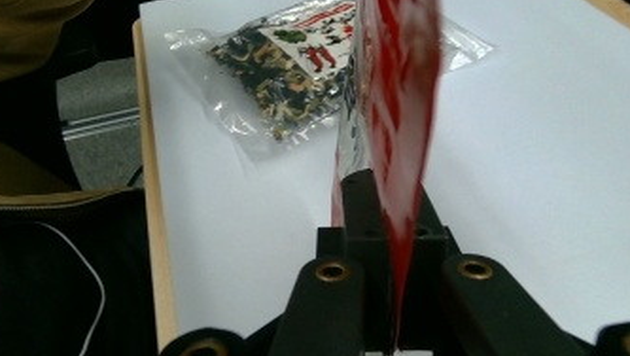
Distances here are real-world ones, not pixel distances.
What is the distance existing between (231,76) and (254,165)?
0.102 meters

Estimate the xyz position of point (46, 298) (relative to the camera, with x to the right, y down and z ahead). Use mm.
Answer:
(-175, 79, 279)

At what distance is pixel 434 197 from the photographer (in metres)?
0.301

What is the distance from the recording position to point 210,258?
0.284 metres

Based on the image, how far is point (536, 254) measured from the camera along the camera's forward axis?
0.267 metres

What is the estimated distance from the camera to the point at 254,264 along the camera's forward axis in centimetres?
27.9

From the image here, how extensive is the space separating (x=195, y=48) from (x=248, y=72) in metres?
0.074

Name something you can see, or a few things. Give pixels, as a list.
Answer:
- bag (396, 89)
- clear packet (296, 71)

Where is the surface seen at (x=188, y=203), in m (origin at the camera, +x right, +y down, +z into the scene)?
(-0.095, 0.019, 0.315)

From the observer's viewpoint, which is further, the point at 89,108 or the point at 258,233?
the point at 89,108

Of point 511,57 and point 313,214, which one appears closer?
point 313,214

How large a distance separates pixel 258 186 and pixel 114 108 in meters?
1.300

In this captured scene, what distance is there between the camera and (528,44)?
0.417 m

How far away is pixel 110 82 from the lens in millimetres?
1520

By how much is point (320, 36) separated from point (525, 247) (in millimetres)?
266

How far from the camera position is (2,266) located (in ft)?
0.925

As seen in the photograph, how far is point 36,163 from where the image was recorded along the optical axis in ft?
1.532

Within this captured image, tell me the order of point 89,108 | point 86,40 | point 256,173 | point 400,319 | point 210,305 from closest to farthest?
point 400,319
point 210,305
point 256,173
point 86,40
point 89,108
